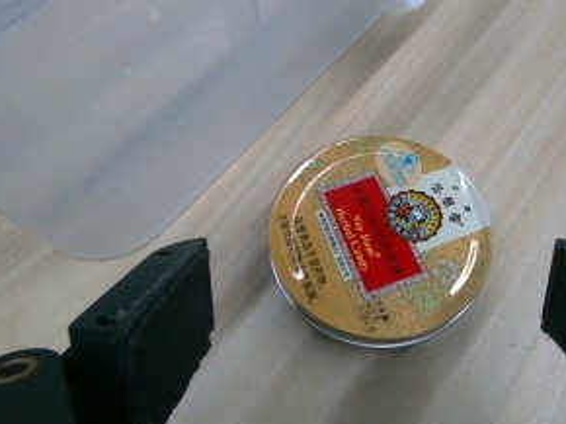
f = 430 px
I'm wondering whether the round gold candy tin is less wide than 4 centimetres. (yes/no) No
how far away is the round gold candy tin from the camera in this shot About 13.4 centimetres
